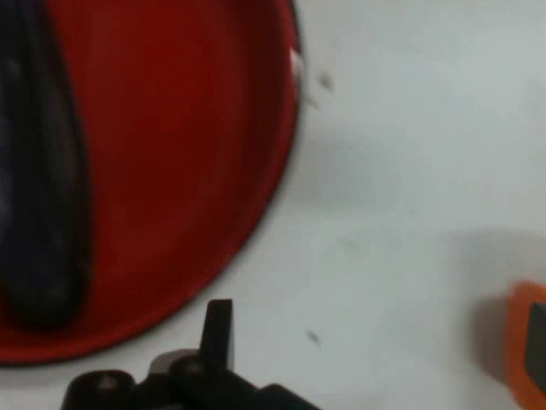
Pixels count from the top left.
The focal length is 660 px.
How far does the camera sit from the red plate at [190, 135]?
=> Looks like 306 mm.
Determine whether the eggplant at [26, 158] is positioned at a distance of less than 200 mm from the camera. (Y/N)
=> N.
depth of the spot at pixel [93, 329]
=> It's 277 mm away.
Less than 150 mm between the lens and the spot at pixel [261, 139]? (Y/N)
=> N.
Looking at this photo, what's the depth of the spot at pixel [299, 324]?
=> The camera is 300 mm from the spot at pixel [299, 324].
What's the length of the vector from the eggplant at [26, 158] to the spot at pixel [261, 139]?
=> Roughly 100 mm.
